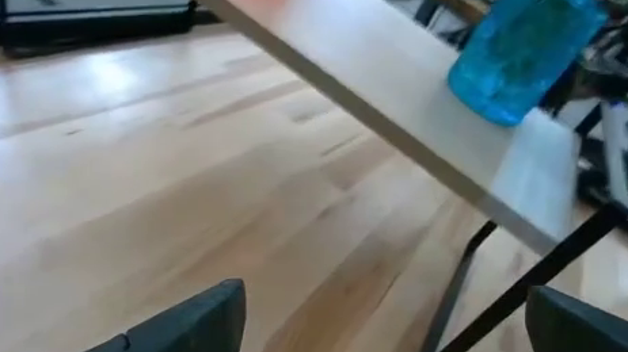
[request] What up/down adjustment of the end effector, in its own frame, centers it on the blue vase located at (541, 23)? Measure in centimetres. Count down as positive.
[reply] -8.3
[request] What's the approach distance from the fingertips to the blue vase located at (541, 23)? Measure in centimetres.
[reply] 19.4
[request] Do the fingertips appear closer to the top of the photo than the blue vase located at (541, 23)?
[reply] no
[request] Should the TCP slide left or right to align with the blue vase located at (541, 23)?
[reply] right
